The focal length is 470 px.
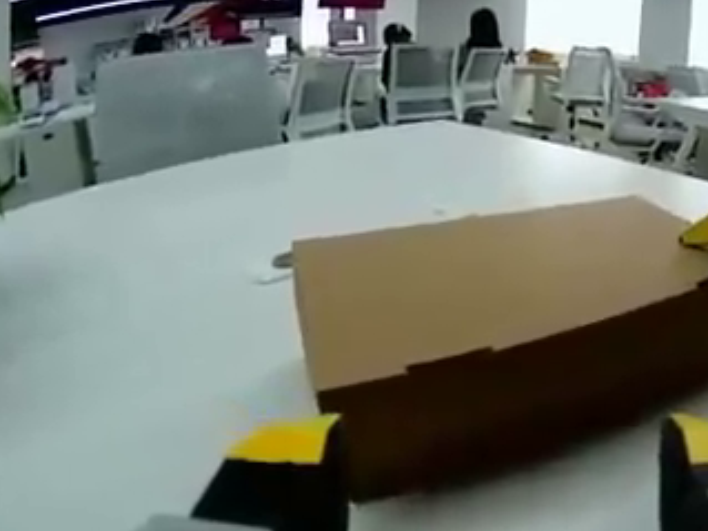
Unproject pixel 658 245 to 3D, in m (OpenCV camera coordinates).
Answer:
(0.202, -0.010, 0.266)

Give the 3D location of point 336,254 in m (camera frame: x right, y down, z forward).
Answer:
(-0.011, -0.007, 0.296)

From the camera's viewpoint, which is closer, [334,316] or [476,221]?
[334,316]

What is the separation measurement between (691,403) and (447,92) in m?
3.032

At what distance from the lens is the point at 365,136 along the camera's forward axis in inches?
41.04

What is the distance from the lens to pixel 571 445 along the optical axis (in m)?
0.243

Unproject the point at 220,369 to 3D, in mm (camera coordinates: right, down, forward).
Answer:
(-105, 79, 344)

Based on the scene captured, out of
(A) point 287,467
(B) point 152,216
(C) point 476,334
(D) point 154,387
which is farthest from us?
(B) point 152,216

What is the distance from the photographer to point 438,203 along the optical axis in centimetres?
62.8

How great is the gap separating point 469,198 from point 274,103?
2.054ft

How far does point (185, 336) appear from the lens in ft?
1.265

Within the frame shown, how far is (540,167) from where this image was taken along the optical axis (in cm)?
75.4

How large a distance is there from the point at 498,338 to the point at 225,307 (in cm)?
28.8

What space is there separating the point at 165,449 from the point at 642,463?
0.959 ft

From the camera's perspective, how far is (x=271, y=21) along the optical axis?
10.363 feet

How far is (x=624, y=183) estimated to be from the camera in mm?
663

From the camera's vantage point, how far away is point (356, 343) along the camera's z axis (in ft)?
0.703

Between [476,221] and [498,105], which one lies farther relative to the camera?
[498,105]

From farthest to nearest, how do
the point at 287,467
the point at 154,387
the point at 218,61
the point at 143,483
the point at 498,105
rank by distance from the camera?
the point at 498,105 > the point at 218,61 > the point at 154,387 > the point at 143,483 > the point at 287,467

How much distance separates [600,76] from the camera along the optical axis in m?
3.311

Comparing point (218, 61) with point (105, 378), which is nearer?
point (105, 378)

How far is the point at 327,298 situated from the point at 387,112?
2.783 meters

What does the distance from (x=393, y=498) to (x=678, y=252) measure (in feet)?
0.776
